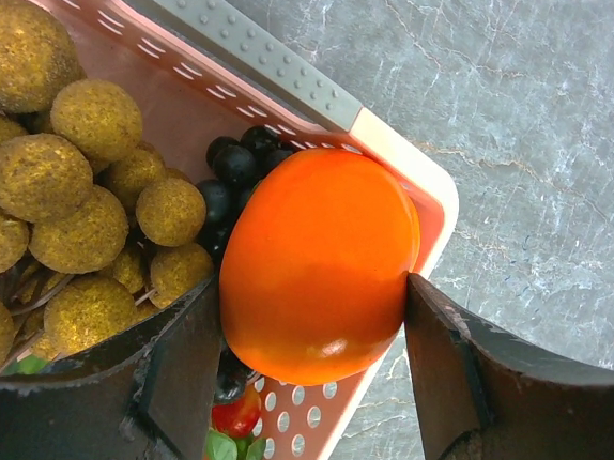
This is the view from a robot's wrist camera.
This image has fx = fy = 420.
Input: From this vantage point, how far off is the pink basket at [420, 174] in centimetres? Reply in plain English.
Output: Close to 15.2 cm.
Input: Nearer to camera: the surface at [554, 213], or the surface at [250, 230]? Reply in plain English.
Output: Pretty sure it's the surface at [250, 230].
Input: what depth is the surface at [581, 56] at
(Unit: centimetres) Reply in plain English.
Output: 28.8 cm or so.
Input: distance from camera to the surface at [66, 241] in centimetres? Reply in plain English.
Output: Around 11.8 cm.
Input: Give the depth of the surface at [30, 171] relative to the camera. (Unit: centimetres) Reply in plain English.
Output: Its depth is about 10.6 cm.
